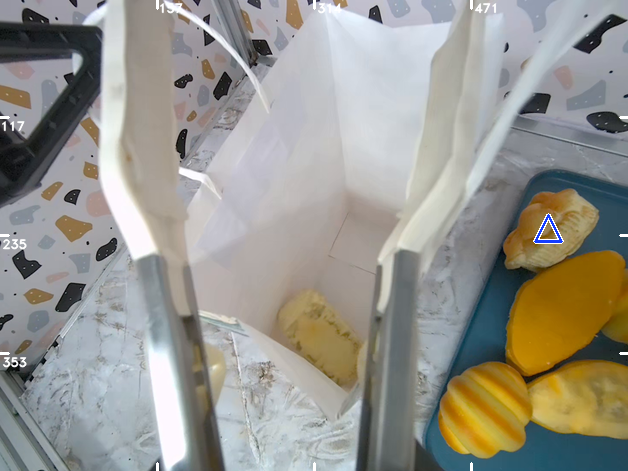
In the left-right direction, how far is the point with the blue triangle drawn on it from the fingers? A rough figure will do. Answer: Looks like 10 inches right.
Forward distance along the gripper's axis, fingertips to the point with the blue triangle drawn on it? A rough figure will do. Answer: About 8 inches, forward only.
